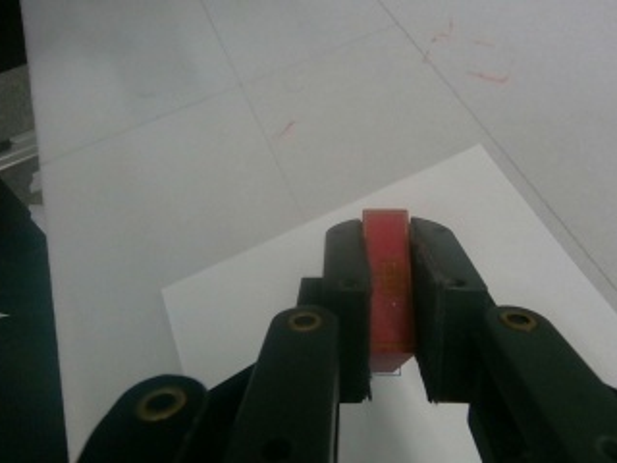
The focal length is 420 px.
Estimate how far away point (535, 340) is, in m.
0.066
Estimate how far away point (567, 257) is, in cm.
15.8
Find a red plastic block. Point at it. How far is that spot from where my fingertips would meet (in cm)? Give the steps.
Where the fingertips would meet: pixel (381, 255), depth ~ 11.2 cm
Red plastic block: pixel (384, 222), depth ~ 10.8 cm
Forward = object depth - fingertip depth = 10.8 - 11.2 = -0.4 cm
Right of the fingertips ~ 0.1 cm
Down from the fingertips ~ -0.9 cm
Straight-line distance = sqrt(forward**2 + right**2 + down**2) = sqrt((-0.4)**2 + 0.1**2 + (-0.9)**2) = 1.0 cm
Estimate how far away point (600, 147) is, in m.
0.180
